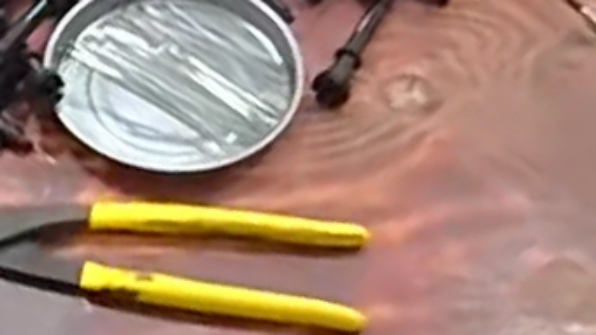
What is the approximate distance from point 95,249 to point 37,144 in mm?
73

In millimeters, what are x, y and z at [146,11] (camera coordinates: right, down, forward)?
(-86, -88, 603)

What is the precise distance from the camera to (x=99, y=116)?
1.839ft

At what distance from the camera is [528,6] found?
65.3 cm

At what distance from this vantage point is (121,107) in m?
0.569

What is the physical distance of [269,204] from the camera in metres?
0.552

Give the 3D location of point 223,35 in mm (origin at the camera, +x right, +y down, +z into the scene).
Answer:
(-42, -74, 606)

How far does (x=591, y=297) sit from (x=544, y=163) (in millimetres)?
80

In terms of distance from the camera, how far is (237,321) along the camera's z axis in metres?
0.513

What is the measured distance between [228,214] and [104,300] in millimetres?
76

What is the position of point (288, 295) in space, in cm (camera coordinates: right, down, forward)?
(-0.5, 6.2, 51.6)

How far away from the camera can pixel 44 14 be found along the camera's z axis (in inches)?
22.88

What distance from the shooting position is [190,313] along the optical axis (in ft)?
1.665

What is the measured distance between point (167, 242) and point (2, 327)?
0.297ft

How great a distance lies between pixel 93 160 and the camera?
55.4 centimetres

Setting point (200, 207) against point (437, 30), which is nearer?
point (200, 207)

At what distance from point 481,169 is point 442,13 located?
111mm

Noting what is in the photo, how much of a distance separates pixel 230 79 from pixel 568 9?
212 mm

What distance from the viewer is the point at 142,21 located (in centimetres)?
60.0

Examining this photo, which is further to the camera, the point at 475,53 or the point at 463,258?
the point at 475,53

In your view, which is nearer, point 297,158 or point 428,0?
point 297,158
